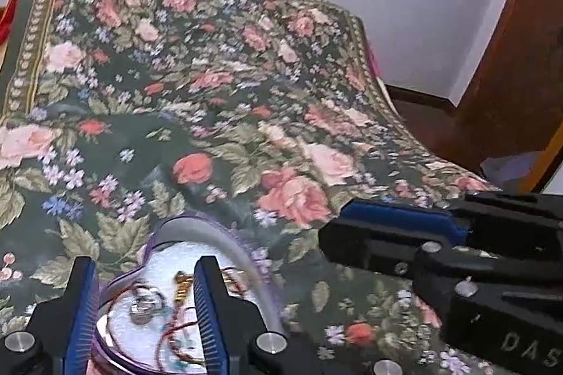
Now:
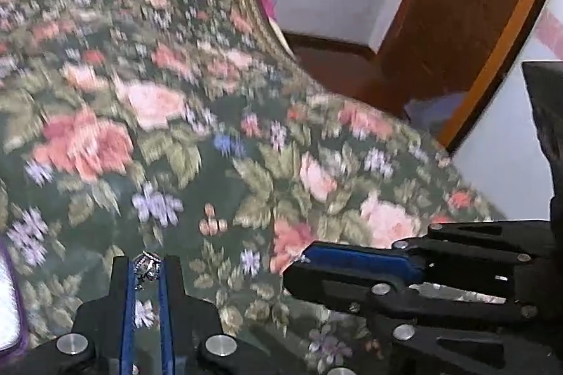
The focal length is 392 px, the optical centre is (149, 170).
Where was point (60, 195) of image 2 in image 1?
[284, 238]
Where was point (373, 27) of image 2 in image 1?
[454, 82]
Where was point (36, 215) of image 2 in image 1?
[263, 253]
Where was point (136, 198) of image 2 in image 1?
hidden
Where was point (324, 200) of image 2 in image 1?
hidden
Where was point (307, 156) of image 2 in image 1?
hidden
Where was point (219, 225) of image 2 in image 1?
hidden
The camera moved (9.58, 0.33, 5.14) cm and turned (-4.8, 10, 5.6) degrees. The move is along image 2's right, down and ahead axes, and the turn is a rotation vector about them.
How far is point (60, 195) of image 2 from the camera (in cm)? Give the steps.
In image 1: (284, 238)
Lens distortion: too large to triangulate
Depth ≈ 20.9 cm
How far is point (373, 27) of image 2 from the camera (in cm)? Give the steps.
In image 1: (454, 82)
Lens distortion: too large to triangulate
Depth ≈ 194.7 cm
